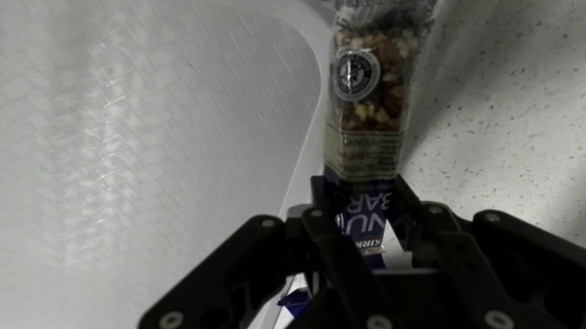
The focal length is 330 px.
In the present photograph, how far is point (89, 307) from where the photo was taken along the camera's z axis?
248 millimetres

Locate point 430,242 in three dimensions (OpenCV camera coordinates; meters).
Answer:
(0.043, 0.026, 0.107)

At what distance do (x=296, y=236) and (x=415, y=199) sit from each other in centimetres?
5.3

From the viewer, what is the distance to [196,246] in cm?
22.6

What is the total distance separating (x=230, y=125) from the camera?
7.30 inches

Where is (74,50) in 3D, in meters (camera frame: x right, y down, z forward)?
(-0.107, -0.053, 0.161)

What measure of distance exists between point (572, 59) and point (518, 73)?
0.029m

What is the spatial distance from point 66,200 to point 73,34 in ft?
0.328

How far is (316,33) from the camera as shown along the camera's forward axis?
0.162 meters

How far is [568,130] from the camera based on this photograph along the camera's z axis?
0.667 feet

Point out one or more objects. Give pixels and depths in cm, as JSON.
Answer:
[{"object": "nut bar", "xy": [366, 109], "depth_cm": 12.9}]

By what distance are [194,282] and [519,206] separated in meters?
0.230

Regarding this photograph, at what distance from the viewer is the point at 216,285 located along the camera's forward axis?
89 mm

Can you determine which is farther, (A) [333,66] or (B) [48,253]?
(B) [48,253]

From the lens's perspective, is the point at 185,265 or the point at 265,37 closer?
the point at 265,37

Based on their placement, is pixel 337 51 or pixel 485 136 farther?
pixel 485 136

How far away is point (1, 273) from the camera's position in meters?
0.226

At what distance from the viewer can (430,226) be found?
0.112 metres
